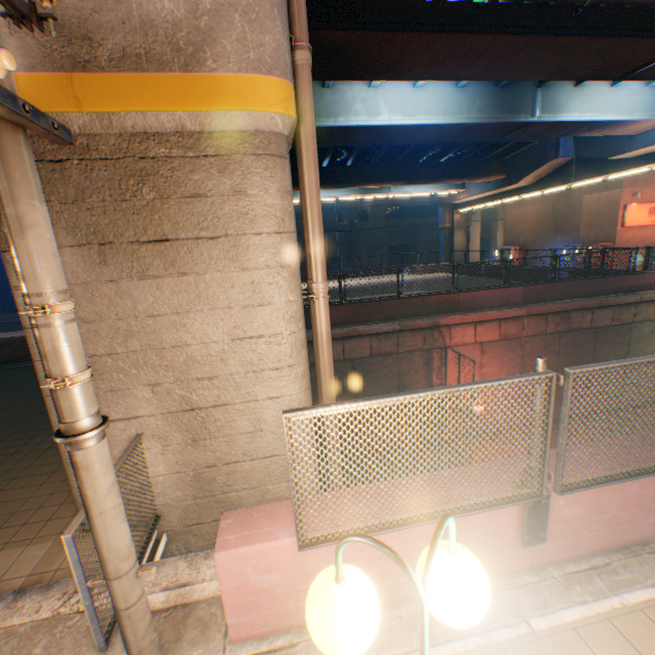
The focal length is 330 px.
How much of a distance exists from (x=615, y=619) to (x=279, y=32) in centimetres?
634

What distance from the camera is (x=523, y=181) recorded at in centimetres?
2409

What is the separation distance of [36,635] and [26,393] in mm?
8265

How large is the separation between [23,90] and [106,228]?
50.9 inches

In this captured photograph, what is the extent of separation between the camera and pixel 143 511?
373 centimetres

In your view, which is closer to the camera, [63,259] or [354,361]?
[63,259]

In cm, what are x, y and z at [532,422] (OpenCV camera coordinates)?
(170, 79, 272)

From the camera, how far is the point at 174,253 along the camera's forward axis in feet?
11.5

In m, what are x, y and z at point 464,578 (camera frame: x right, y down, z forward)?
(0.51, 0.94, 1.23)

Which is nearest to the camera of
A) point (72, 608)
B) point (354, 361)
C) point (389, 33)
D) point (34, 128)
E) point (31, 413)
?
point (34, 128)

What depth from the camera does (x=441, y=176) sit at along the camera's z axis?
80.6 ft

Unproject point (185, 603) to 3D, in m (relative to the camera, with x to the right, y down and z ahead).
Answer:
(-1.41, 2.75, 3.26)

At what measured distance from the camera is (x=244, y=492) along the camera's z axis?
168 inches

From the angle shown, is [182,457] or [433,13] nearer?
[182,457]

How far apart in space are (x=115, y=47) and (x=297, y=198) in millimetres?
26672

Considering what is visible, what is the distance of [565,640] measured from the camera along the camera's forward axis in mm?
2773

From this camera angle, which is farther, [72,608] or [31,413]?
[31,413]

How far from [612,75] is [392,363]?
1173cm

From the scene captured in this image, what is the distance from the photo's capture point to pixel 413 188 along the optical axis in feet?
97.7

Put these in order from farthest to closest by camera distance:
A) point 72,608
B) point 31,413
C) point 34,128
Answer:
point 31,413 → point 72,608 → point 34,128

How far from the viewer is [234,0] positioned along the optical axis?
3.09 m

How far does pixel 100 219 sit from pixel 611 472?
548 centimetres

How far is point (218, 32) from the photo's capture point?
3119mm
